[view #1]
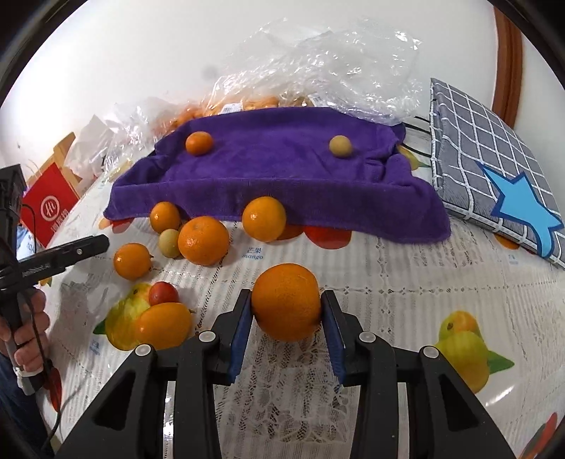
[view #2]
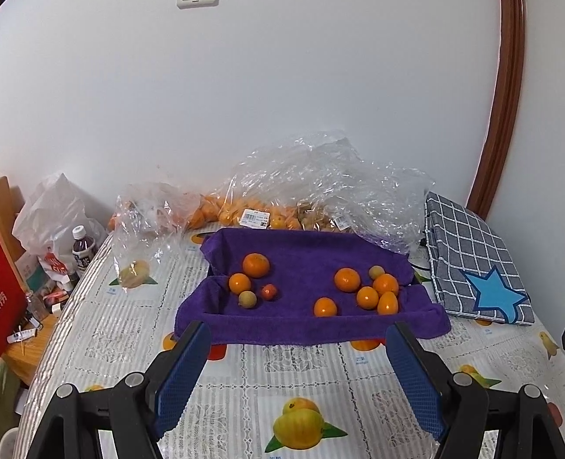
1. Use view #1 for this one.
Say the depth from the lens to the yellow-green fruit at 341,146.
around 22.2cm
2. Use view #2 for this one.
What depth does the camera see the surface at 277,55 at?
around 48.9cm
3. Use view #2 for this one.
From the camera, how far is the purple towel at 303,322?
around 31.3cm
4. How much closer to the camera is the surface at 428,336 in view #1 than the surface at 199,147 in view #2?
46.8cm
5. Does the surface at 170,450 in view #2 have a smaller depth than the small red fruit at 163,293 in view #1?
no
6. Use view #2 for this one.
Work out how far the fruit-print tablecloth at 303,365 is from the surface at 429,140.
around 61.7cm
